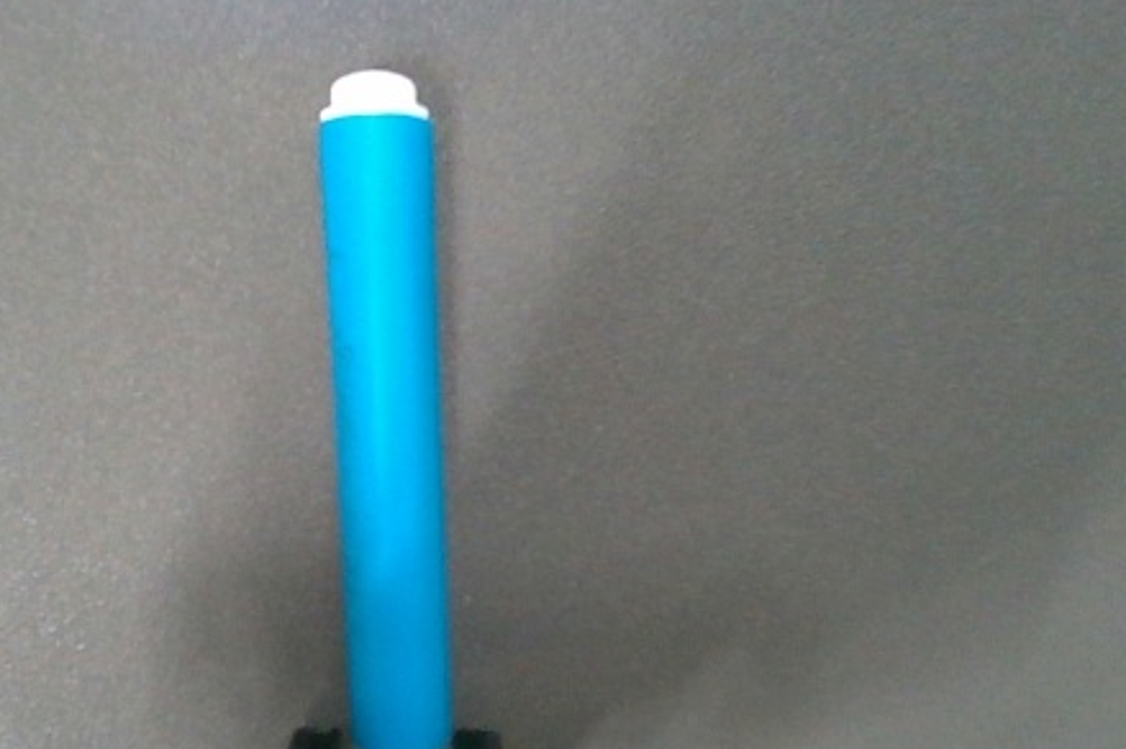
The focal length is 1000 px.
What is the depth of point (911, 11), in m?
0.147
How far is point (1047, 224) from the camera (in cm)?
15.4
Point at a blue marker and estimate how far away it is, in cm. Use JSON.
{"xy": [373, 126], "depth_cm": 12.6}
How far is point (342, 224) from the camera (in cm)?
13.0
